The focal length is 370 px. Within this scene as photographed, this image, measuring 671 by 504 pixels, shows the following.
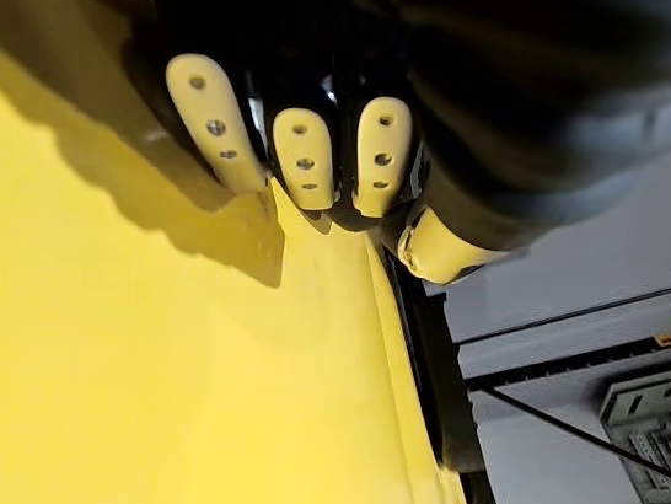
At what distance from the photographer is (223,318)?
0.317ft

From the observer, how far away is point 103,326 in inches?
2.57

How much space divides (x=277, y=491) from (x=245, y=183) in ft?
0.275

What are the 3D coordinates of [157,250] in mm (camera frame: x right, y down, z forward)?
(-39, 0, 86)

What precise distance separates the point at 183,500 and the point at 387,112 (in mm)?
86

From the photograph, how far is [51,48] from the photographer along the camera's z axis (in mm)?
70

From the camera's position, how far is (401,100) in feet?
0.252

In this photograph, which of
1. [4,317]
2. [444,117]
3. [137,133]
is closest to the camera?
[4,317]

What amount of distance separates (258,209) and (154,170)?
35 mm

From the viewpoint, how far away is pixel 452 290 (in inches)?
43.30

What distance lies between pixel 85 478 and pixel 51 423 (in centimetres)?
1.0

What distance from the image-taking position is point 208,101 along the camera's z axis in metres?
0.084

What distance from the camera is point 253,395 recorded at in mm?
98

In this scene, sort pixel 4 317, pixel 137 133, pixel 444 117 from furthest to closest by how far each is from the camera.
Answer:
pixel 137 133 → pixel 444 117 → pixel 4 317

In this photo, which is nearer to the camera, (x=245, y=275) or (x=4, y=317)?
(x=4, y=317)

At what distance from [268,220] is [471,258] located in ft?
0.231

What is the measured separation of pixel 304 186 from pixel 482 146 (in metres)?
0.050

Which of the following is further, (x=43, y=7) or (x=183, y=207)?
(x=183, y=207)

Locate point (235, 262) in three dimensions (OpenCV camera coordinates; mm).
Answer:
(-28, 3, 106)

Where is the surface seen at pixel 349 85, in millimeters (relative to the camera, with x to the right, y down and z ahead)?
(3, -36, 81)

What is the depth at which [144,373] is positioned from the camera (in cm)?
6.8

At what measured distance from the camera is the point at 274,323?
0.383ft

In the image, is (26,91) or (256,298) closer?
(26,91)
